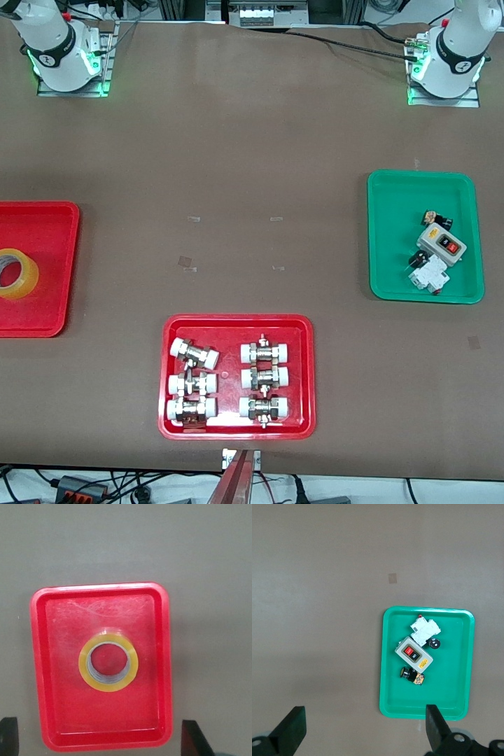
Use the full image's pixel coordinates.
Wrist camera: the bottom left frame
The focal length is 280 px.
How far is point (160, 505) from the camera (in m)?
0.540
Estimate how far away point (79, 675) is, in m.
0.576
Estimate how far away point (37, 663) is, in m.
0.541
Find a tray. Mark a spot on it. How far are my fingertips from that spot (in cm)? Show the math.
Where the fingertips would meet: at (102, 726), depth ≈ 16.4 cm
Tray: at (99, 740), depth ≈ 57.0 cm
Forward = object depth - fingertip depth = 57.0 - 16.4 = 40.6 cm
Right of the fingertips ≈ -3.2 cm
Down from the fingertips ≈ 17.8 cm
Straight-line distance = √(forward² + right² + down²) = √(40.6² + (-3.2)² + 17.8²) = 44.4 cm
